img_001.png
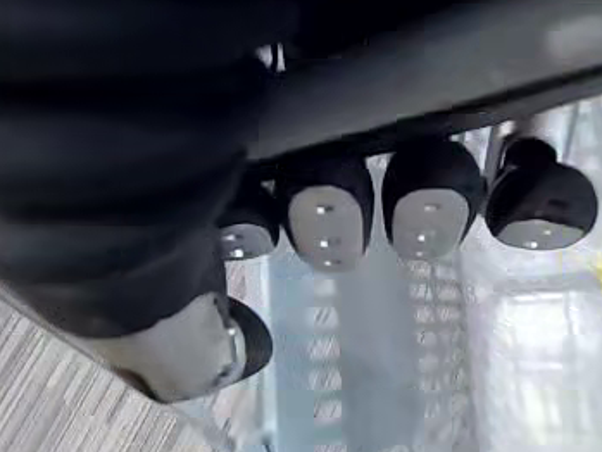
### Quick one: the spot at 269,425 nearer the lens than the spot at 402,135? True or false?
False

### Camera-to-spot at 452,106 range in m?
Around 0.072 m

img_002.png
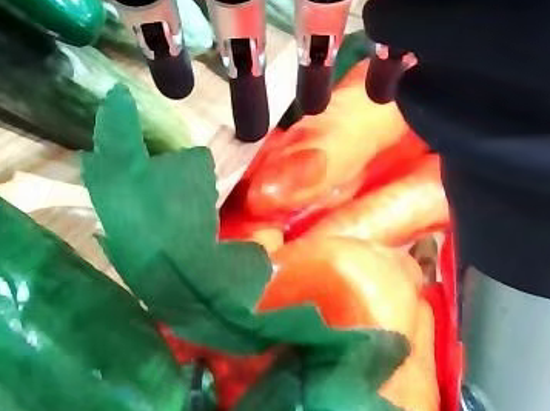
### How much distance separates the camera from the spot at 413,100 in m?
Around 0.065 m

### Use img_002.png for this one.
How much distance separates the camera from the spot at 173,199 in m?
Around 0.121 m

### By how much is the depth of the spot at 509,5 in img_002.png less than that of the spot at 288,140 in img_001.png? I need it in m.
0.036 m

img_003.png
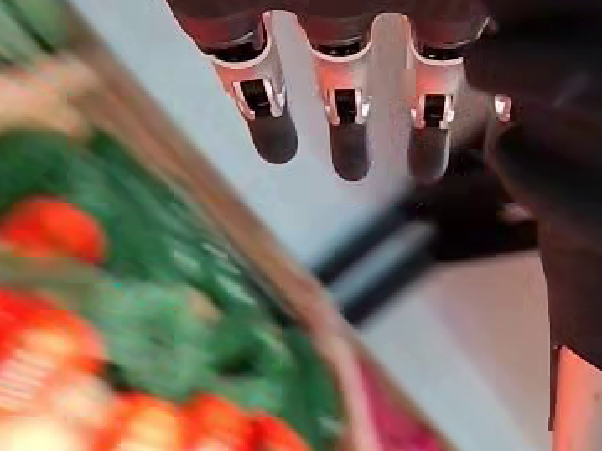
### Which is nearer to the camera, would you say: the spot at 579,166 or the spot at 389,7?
The spot at 579,166

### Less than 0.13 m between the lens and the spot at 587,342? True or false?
True

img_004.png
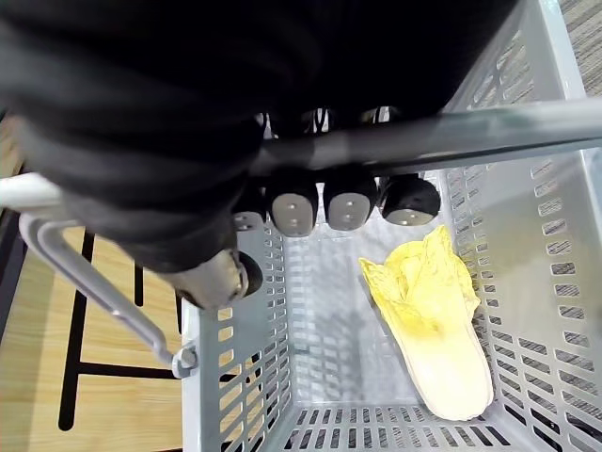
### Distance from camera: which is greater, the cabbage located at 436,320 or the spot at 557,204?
The cabbage located at 436,320

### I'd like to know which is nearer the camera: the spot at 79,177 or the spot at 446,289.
The spot at 79,177

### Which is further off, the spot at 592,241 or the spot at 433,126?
The spot at 592,241

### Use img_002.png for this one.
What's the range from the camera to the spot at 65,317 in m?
Around 0.102 m

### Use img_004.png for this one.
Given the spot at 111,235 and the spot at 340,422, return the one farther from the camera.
The spot at 340,422

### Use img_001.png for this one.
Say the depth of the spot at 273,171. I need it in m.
Around 0.096 m

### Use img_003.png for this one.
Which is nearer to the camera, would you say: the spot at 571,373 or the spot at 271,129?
The spot at 571,373

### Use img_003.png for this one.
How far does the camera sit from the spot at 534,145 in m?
Around 0.063 m

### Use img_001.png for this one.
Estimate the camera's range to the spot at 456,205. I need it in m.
Around 0.088 m

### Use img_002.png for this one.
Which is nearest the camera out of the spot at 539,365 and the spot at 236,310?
The spot at 539,365

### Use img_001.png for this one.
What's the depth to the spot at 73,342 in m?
Around 0.077 m

